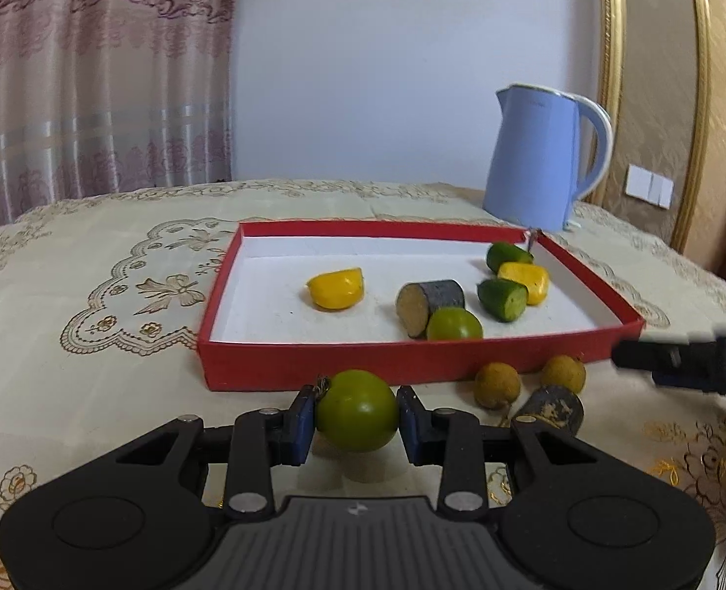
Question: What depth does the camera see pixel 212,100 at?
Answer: About 114.9cm

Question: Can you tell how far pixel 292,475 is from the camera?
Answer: About 14.7cm

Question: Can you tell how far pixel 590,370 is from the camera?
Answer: About 22.8cm

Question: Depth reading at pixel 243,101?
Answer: About 119.2cm

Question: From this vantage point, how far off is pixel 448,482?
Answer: About 6.5cm

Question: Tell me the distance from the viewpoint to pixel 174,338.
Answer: About 22.5cm

